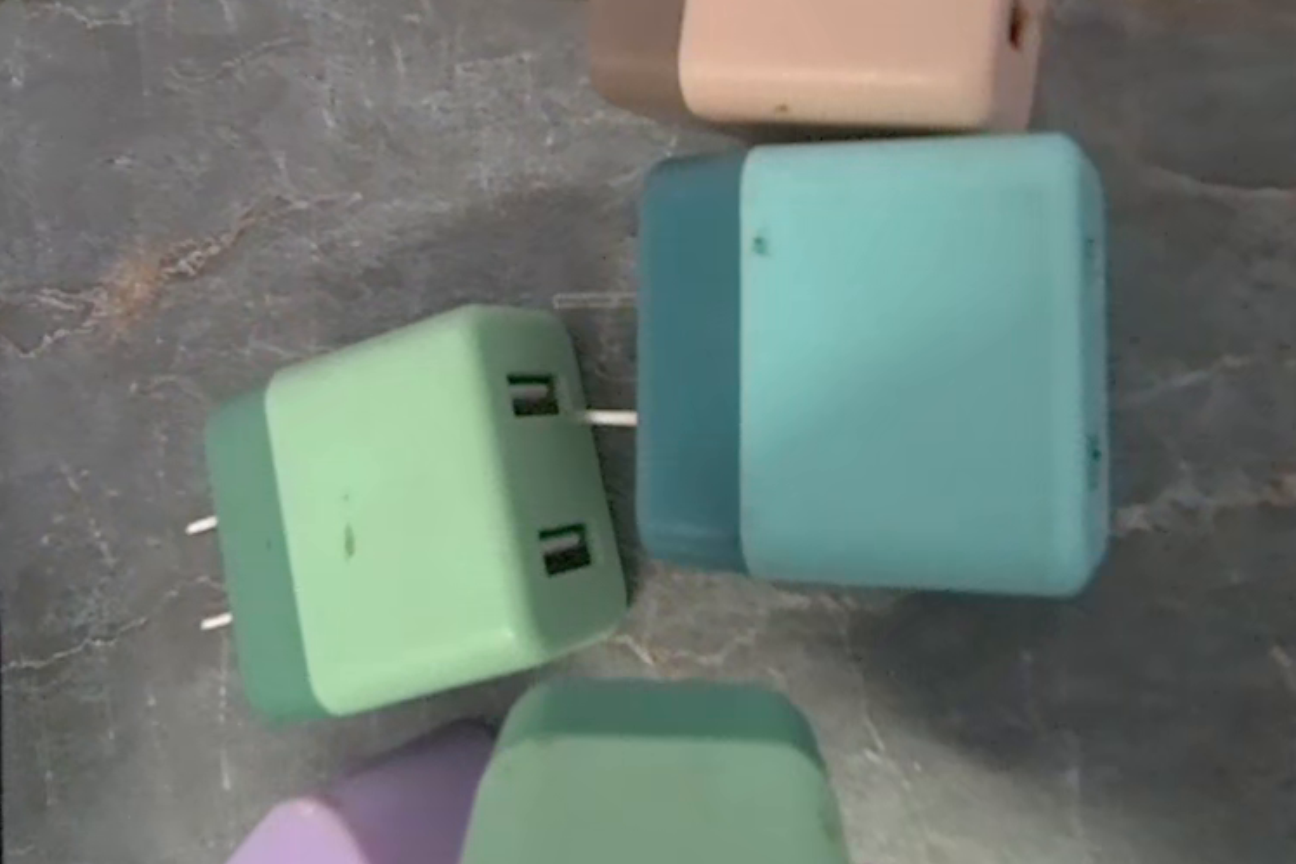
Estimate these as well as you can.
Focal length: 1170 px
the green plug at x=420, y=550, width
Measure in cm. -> About 5.0 centimetres
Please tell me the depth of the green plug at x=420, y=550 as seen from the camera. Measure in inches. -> About 5.4 inches
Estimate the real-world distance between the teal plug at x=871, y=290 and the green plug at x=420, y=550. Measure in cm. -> About 6.1 centimetres
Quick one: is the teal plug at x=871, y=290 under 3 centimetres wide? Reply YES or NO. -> NO
